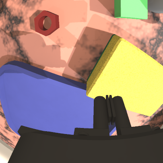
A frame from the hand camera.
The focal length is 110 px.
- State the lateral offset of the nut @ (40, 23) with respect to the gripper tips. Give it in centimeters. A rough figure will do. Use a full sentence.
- I need to move sideways to line up with the nut @ (40, 23), and the move is 7 cm left.
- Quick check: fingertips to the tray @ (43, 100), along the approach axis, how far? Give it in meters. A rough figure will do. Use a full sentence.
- In the gripper's forward direction, the gap from the tips to the tray @ (43, 100) measures 0.05 m.
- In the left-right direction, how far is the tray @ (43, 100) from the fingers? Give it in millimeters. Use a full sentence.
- Centering the tool tip on the tray @ (43, 100) calls for a sideways translation of 96 mm left.
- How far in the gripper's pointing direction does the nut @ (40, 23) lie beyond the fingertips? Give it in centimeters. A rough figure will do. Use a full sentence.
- The forward offset of the nut @ (40, 23) from the gripper's fingertips along the gripper's pointing direction is 4 cm.
